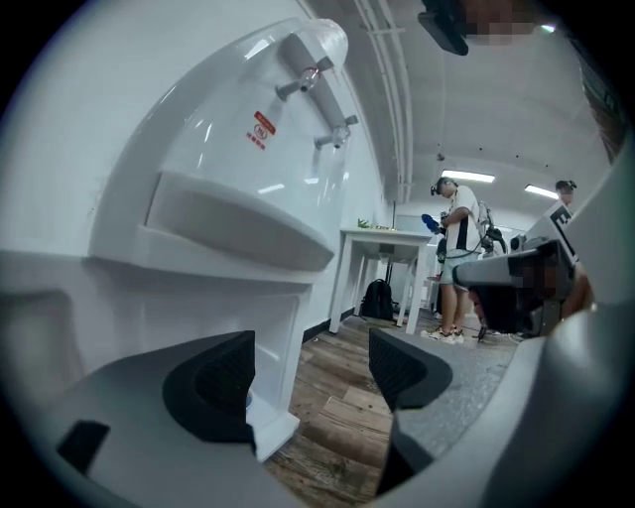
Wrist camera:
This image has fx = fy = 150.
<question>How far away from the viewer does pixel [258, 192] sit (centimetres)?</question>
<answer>~15.2 cm</answer>
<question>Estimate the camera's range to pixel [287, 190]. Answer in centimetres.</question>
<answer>~19.1 cm</answer>
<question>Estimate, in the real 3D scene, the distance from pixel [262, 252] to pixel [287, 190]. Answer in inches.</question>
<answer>~4.5 in</answer>
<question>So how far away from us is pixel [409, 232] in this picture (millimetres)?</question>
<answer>~838 mm</answer>
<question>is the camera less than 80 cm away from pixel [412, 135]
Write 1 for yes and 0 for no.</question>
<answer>0</answer>
